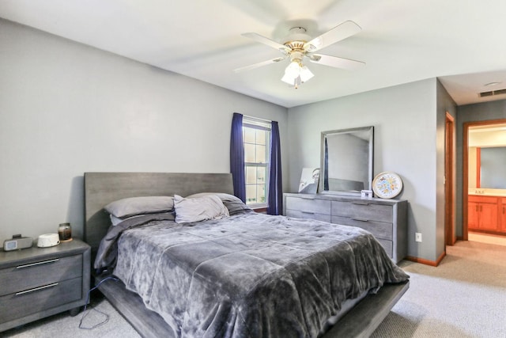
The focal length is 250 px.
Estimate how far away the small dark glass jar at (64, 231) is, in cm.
242.4
